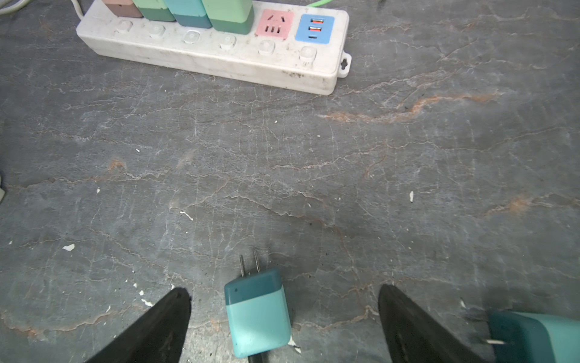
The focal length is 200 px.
Measured at the fingertips, my distance to the blue USB block at column 256, row 308 is 2.5in.
The gripper is lined up with the white power strip at column 288, row 63 once it moves 0.3in right and 3.7in up.
The axial distance from the jaws to the white power strip at column 288, row 63 is 6.2in.
